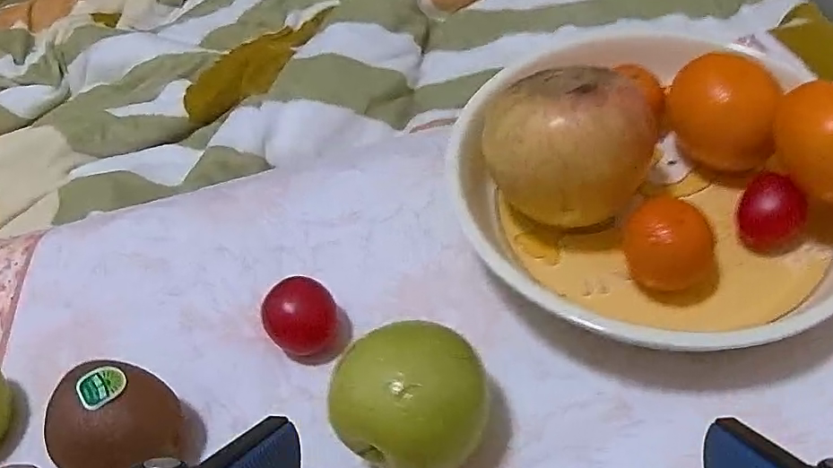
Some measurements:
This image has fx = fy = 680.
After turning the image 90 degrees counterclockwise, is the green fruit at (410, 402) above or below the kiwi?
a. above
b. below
a. above
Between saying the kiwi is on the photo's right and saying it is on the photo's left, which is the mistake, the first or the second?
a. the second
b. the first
b. the first
